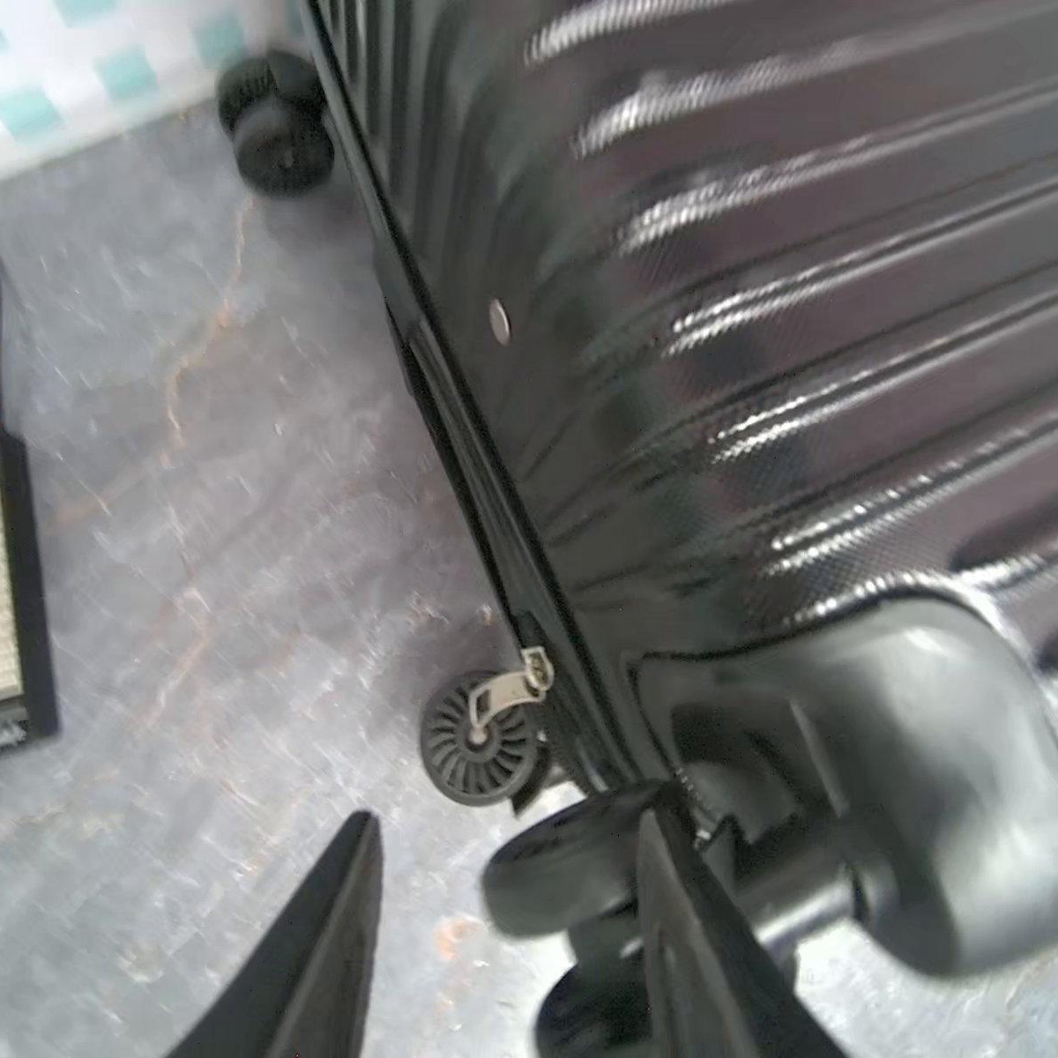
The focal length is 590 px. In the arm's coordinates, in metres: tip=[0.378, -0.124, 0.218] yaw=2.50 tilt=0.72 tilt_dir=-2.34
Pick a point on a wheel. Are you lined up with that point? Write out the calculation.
Wheel: at (543, 871)
Going straight down, the gripper lands at: (461, 743)
Error right in the image ~ 0.010 m
Error up in the image ~ -0.009 m
Image right, in the arm's axes = (cos(yaw), sin(yaw)) = (cos(2.50), sin(2.50)) = (-0.801, 0.598)
Image up, in the arm's axes = (-sin(yaw), cos(yaw)) = (-0.598, -0.801)
Move = error right * image right + error up * image up = 0.010 * (-0.801, 0.598) + (-0.009) * (-0.598, -0.801) = (-0.003, 0.013) m
Target = tip + move = (0.378, -0.124) + (-0.003, 0.013) = (0.375, -0.111) m
Distance to move = sqrt((-0.003)**2 + 0.013**2) = 0.013 m
Lined up (within 0.02 m)? 0.013 < 0.02, so yes
